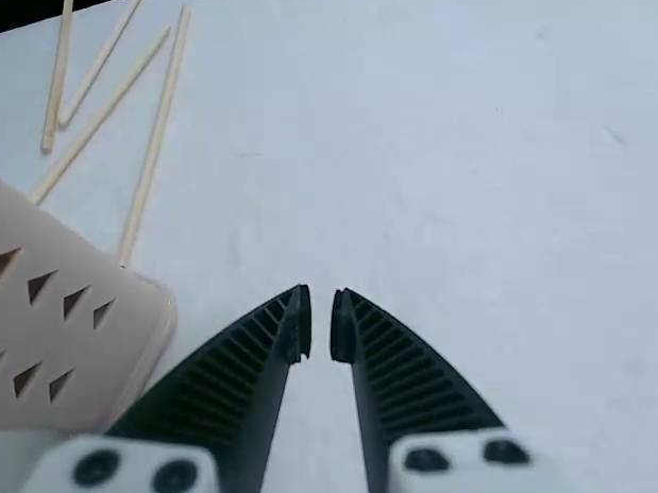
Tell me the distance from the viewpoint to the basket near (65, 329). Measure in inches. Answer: 6.1 in
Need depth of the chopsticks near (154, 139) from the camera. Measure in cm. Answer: 27.3 cm
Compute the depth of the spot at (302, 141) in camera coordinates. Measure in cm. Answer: 26.1 cm
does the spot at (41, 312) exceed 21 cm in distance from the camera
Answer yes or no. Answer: no
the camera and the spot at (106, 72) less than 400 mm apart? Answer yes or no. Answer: yes
